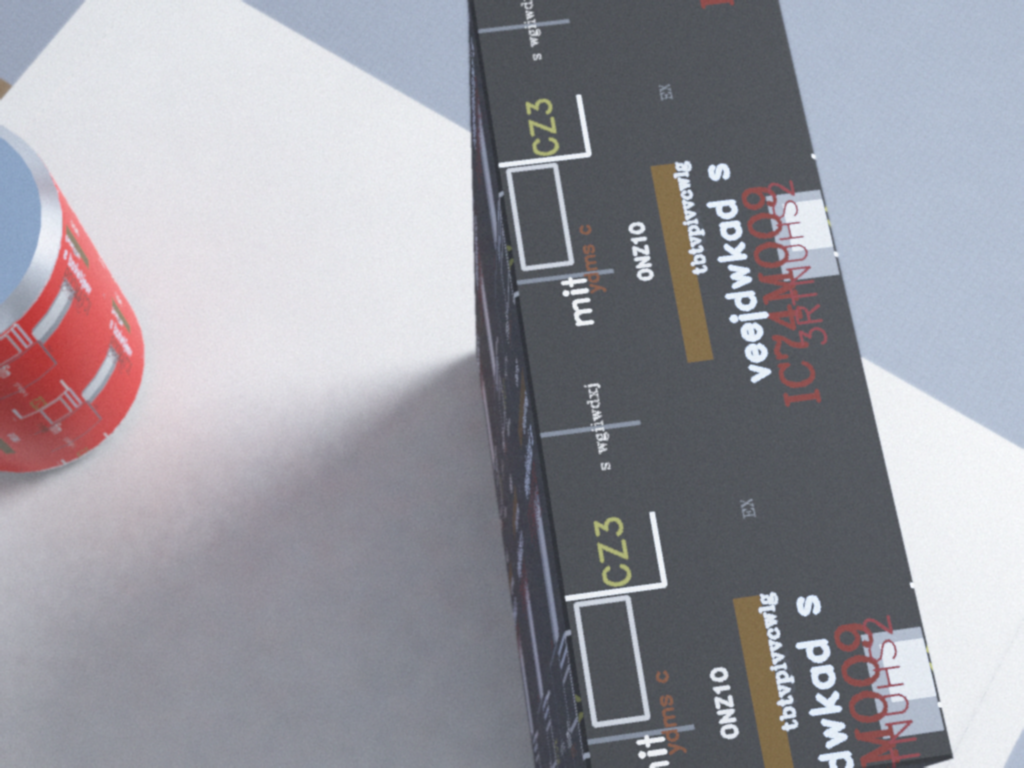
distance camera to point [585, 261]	278 mm.
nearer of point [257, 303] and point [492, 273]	Point [492, 273].
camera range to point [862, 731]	251 mm.
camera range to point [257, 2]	1897 mm.
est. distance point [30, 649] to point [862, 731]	299 mm.
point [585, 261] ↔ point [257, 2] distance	1717 mm.
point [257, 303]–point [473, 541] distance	110 mm.
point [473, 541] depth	477 mm.
